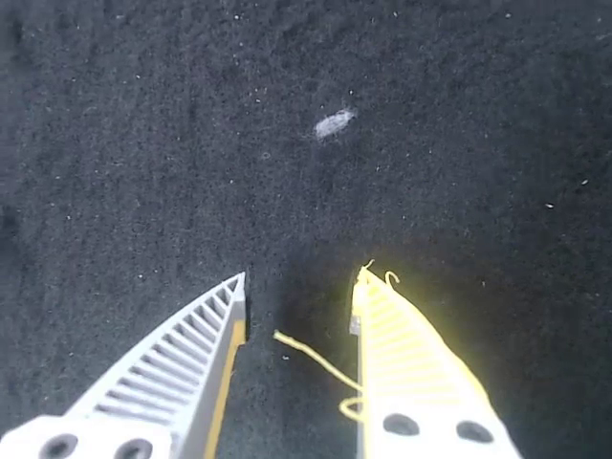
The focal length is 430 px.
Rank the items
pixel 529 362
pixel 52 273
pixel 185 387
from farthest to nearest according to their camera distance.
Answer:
pixel 52 273 → pixel 529 362 → pixel 185 387

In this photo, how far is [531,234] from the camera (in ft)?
0.427

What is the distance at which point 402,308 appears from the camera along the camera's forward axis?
10.8 cm

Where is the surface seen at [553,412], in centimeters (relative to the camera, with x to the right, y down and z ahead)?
(7.3, 5.4, 12.3)

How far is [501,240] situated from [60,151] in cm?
15.3

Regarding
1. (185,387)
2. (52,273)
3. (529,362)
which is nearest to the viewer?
(185,387)

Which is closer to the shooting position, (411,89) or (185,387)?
(185,387)

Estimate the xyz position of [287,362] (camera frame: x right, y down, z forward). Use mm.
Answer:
(-2, 44, 138)

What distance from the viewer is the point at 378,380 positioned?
0.088m

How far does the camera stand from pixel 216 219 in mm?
147

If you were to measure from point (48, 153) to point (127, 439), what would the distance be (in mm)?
129

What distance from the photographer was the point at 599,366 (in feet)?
0.402

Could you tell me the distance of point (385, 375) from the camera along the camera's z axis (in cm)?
9.0

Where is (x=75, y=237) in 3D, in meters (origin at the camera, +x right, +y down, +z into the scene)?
(-0.078, 0.005, 0.155)

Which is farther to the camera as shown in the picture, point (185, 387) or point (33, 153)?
point (33, 153)

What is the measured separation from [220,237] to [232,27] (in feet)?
0.240

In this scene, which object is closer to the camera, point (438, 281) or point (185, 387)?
point (185, 387)

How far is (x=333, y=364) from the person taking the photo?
0.136 metres

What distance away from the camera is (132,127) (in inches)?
6.13

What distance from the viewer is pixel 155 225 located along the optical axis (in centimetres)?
15.0

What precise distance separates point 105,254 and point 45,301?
0.092 feet

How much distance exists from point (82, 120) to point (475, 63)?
0.448ft

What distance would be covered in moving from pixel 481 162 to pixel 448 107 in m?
0.020
